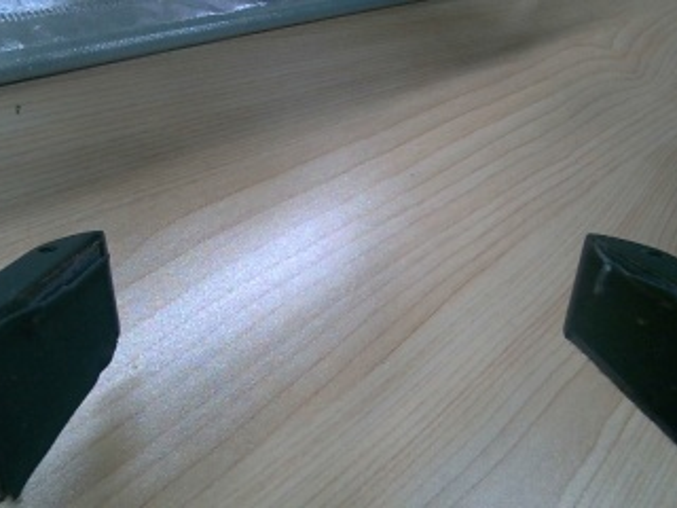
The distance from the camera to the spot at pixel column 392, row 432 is 13.8 cm.
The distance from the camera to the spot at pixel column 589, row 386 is 17.2 cm.
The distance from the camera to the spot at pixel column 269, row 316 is 14.3 cm.
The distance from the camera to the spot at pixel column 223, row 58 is 19.3 cm.
